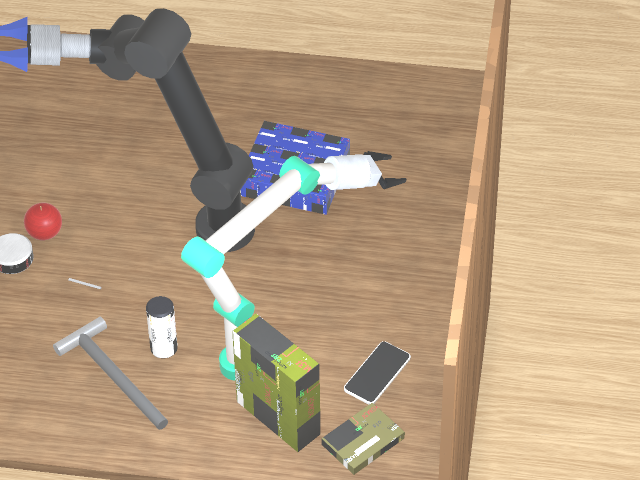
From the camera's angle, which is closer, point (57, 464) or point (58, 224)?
point (57, 464)

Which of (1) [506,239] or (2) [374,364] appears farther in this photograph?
(1) [506,239]

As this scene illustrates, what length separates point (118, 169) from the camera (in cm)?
479.7

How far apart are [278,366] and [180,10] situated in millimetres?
2289

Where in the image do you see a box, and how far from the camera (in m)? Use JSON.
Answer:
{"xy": [277, 382], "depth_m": 4.211}

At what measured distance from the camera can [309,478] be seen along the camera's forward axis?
4279 mm

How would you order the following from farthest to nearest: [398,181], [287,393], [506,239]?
1. [506,239]
2. [398,181]
3. [287,393]

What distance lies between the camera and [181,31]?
4335 mm

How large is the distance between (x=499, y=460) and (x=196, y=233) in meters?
1.046

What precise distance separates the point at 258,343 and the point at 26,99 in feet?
3.333

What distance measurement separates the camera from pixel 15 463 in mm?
4321

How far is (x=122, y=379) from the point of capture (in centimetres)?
440.4

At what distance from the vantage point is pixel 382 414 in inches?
171.12

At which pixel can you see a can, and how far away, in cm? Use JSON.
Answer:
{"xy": [161, 327], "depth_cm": 439.1}

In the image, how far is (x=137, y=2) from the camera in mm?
6300

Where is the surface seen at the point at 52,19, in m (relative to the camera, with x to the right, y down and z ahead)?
(-0.729, -0.601, 6.259)

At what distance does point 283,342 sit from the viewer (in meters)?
4.213

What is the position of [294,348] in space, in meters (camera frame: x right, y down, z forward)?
(-0.047, 0.199, 4.203)

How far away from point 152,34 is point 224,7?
78.68 inches
